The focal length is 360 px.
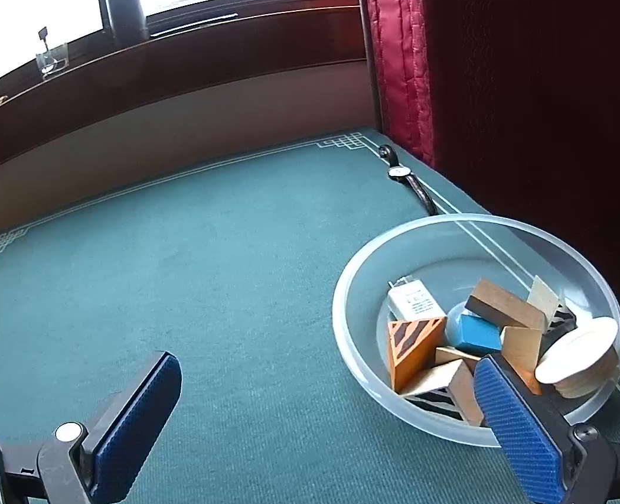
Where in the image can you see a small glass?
(52, 59)

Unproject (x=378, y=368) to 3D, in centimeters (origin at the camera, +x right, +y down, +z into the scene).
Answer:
(4.7, 8.1, 23.8)

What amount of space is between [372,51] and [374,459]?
0.576 meters

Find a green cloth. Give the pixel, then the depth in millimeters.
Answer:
(183, 275), 357 millimeters

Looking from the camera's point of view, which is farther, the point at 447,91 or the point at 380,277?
the point at 447,91

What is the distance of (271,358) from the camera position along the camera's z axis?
0.868 ft

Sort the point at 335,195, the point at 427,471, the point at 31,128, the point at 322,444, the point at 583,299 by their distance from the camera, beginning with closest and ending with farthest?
1. the point at 427,471
2. the point at 322,444
3. the point at 583,299
4. the point at 335,195
5. the point at 31,128

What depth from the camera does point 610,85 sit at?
1.489ft

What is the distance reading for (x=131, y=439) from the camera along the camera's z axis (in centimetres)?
7.4

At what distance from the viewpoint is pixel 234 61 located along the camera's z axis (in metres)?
0.564

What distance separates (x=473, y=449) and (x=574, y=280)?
176mm

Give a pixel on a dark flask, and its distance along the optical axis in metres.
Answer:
(124, 0), 0.483 metres

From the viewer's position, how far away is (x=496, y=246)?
1.059 ft

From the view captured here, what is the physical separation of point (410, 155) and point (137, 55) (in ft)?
1.617

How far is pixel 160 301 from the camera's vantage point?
0.330 metres

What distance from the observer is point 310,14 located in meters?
0.550

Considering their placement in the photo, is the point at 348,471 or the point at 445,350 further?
the point at 445,350

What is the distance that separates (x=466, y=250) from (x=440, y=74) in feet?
0.794

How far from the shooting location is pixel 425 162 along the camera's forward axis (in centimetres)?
50.2

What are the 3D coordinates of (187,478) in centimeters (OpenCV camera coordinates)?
(-8.0, 14.4, 19.0)
